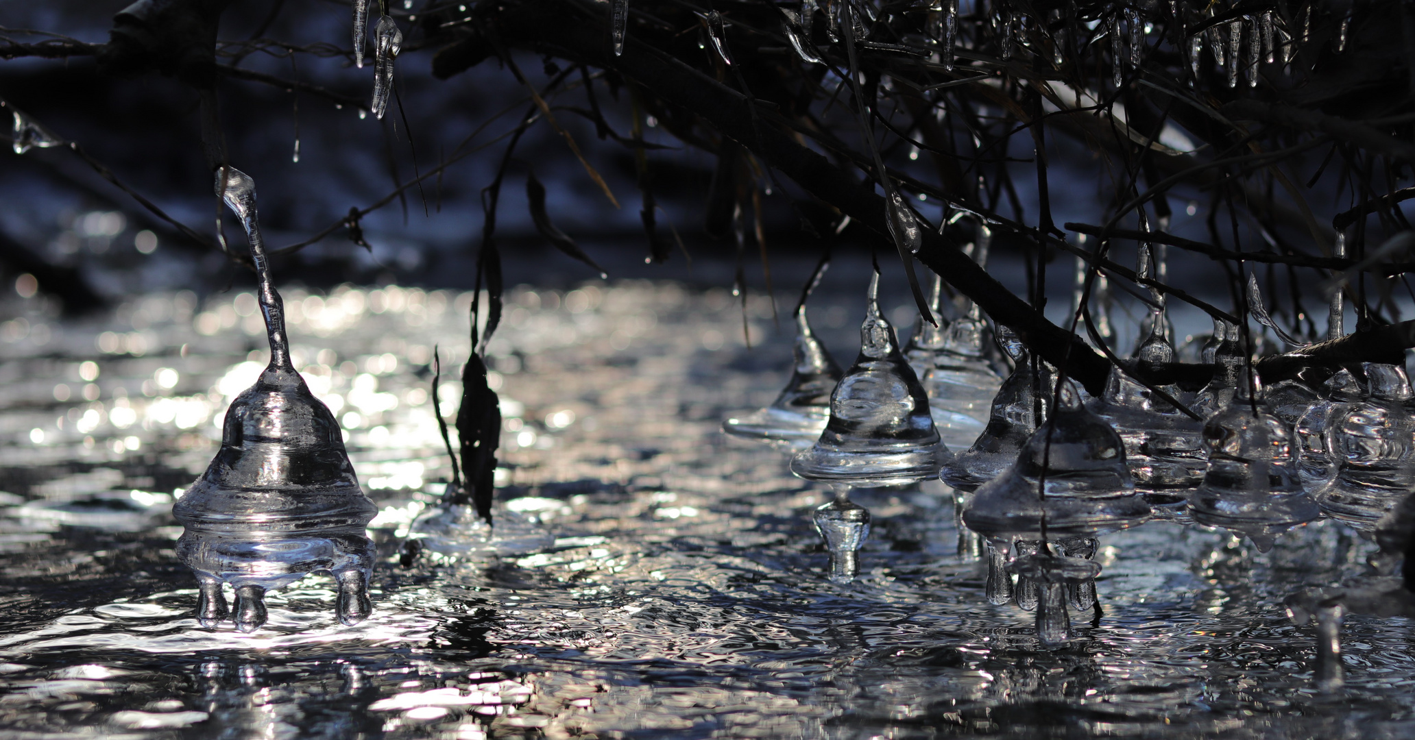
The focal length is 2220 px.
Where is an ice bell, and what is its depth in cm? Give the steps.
Location: (275, 482)
Edge pixels: (245, 176), (262, 621)
Size in the image = sqrt((262 - 245)^2 + (621 - 176)^2) = 445 px
Actual size ≈ 16.7 cm
Distance from the camera = focal length * actual size / size in the image = 2220 * 16.7 / 445 = 83.3 cm
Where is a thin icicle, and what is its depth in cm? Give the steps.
Location: (385, 62)
Edge pixels: (380, 119), (389, 17)
Size in the image = sqrt((389 - 380)^2 + (119 - 17)^2) = 102 px
Actual size ≈ 3.9 cm
Distance from the camera = focal length * actual size / size in the image = 2220 * 3.9 / 102 = 84.9 cm
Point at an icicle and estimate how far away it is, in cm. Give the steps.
Location: (1336, 297)
Edge pixels: (1335, 338), (1340, 231)
Size in the image = sqrt((1340 - 1335)^2 + (338 - 231)^2) = 107 px
Actual size ≈ 4.2 cm
Distance from the camera = focal length * actual size / size in the image = 2220 * 4.2 / 107 = 87.1 cm
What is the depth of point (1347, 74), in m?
0.783
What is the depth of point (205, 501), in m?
0.825
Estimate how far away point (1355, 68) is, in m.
0.782
